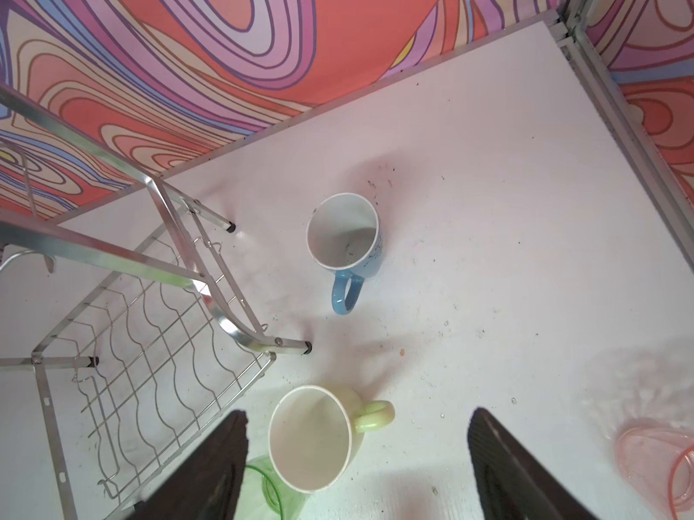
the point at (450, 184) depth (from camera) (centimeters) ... 39
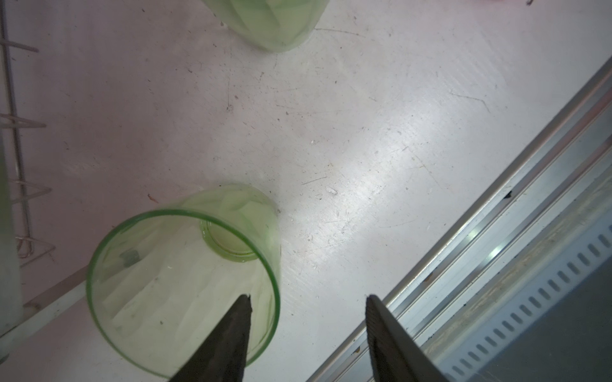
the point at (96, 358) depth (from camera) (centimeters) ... 21
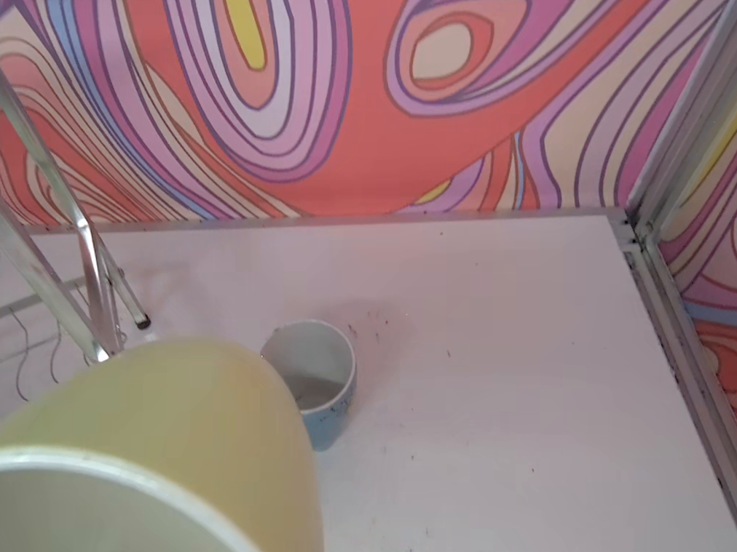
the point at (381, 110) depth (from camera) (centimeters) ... 57
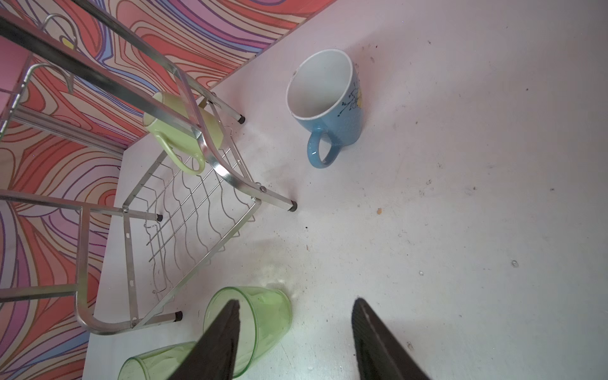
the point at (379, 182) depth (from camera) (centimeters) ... 28
